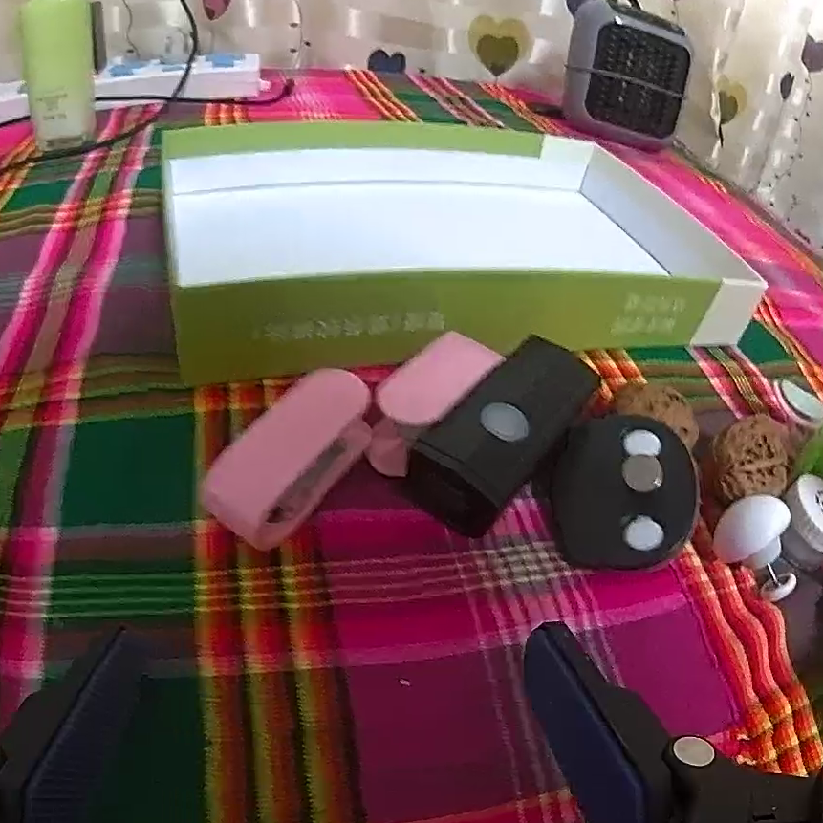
Give me the longest visible dimension of the pink clip at x=270, y=478.
0.048 meters

Set the gripper width for the pink clip at x=270, y=478: how wide is it?
0.025 meters

For the pink clip at x=270, y=478 and the green bottle at x=57, y=16, whose distance to the camera is larger?
the green bottle

Camera distance of the long shallow box at x=318, y=246?
0.230 meters

